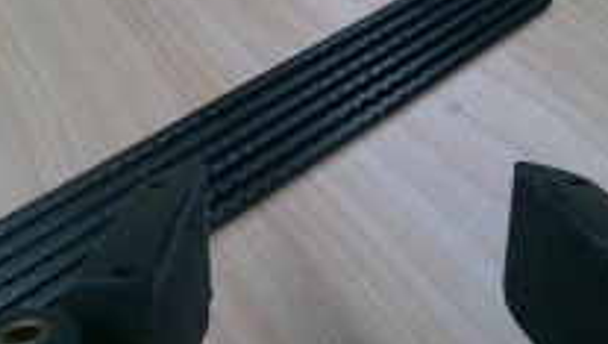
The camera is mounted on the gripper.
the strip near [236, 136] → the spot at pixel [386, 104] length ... 4.1 cm
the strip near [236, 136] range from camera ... 17.0 cm
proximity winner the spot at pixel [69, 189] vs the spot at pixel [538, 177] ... the spot at pixel [538, 177]
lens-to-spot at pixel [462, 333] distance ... 14.5 cm
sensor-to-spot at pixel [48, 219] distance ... 16.1 cm
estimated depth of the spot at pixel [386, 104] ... 17.3 cm
